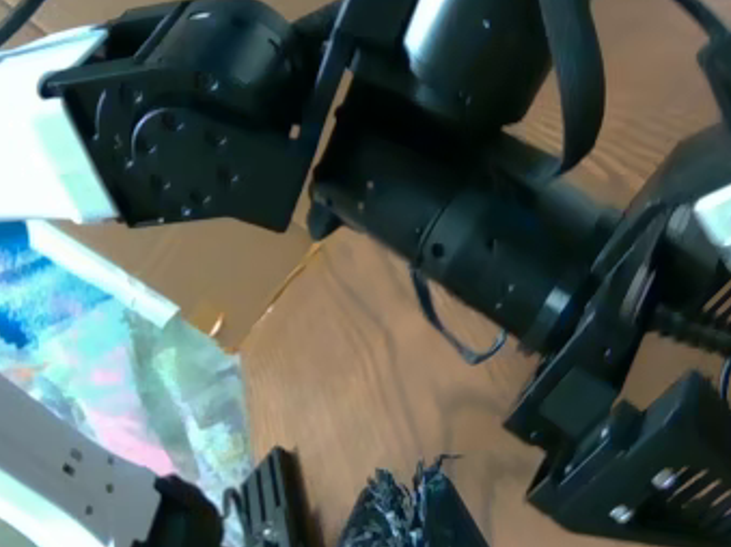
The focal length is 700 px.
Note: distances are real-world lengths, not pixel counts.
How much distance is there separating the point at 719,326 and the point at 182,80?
0.200m

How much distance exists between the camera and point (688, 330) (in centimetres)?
24.8

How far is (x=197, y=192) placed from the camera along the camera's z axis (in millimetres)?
230

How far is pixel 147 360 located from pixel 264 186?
0.859 m

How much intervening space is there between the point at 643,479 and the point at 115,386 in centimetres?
94.5

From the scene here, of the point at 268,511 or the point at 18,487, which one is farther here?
the point at 268,511

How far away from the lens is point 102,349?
3.289 ft

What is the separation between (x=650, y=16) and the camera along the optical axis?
0.667 meters

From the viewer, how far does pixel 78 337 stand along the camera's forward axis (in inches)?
38.92

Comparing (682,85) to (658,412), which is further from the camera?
(682,85)

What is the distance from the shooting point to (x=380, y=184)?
23.7 centimetres

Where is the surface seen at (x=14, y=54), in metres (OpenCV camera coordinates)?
(-0.121, -0.076, 0.244)

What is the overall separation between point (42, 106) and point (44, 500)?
0.259 metres

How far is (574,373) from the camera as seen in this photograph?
205mm

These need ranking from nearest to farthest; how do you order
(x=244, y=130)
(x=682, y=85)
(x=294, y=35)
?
(x=244, y=130) → (x=294, y=35) → (x=682, y=85)

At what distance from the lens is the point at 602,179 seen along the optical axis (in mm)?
563

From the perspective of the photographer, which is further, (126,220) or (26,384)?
(26,384)

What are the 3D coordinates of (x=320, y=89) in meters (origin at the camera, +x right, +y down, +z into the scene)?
(-0.014, -0.057, 0.220)

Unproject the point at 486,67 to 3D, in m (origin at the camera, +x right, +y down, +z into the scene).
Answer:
(0.036, -0.061, 0.207)

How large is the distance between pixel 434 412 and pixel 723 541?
14.28 inches

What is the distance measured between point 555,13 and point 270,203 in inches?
4.07

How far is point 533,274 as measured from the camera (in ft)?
0.738

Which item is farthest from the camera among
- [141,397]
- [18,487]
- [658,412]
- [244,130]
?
[141,397]
